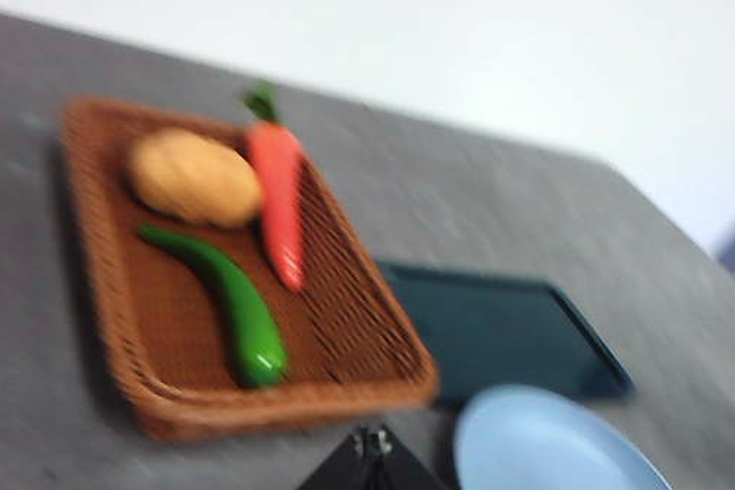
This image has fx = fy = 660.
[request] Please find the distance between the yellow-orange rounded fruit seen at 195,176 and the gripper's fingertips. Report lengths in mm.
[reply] About 377 mm straight-line.
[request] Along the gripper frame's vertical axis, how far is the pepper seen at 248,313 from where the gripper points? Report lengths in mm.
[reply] It's 72 mm down in the gripper's frame.
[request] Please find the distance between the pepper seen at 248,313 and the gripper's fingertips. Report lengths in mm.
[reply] About 290 mm straight-line.
